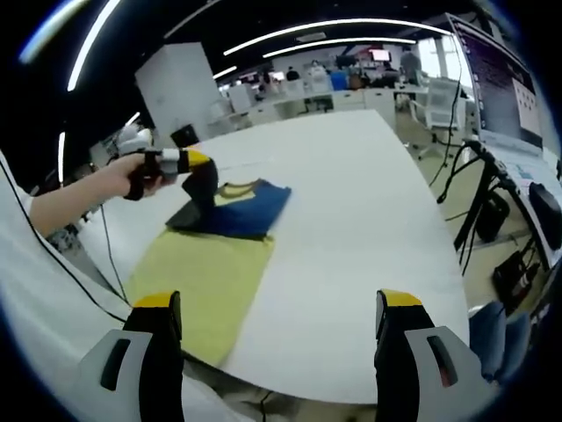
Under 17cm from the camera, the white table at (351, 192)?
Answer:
no
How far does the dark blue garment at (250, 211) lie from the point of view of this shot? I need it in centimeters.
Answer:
42cm
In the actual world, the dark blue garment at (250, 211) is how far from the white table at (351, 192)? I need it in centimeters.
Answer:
23cm
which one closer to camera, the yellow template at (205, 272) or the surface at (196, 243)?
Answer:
the yellow template at (205, 272)
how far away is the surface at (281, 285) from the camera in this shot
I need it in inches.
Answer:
10in
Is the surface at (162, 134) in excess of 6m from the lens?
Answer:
no
